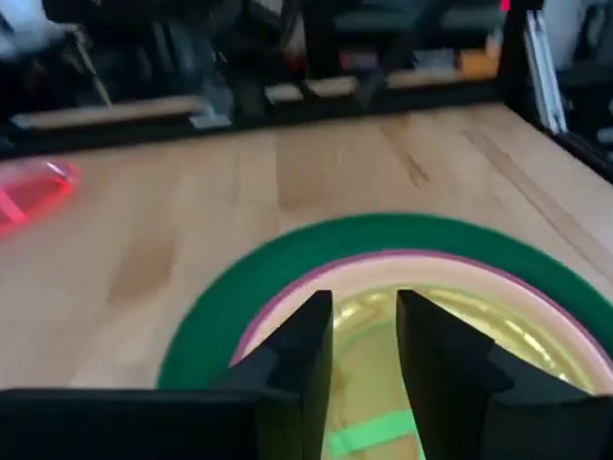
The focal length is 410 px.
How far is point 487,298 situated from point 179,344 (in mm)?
182

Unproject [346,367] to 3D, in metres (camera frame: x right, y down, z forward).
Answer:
(0.023, 0.078, 0.234)

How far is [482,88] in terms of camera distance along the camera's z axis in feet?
1.88

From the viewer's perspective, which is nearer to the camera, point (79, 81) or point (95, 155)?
point (95, 155)

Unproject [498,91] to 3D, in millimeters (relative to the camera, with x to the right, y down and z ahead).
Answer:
(268, -193, 563)

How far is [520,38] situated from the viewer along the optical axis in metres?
0.52

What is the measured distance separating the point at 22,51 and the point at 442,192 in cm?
188.9

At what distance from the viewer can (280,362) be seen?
6.6 cm

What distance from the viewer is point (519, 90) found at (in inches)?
21.33

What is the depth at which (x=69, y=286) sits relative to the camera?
343 mm

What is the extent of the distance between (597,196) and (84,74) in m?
2.17

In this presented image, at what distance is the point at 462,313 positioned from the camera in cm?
24.3

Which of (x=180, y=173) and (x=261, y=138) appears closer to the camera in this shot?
(x=180, y=173)

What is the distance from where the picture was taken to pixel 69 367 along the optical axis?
0.28m

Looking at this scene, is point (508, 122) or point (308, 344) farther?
point (508, 122)

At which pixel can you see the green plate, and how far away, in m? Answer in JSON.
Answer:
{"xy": [199, 339], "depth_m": 0.239}

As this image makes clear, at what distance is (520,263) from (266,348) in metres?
0.24

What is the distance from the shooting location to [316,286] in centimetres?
25.9
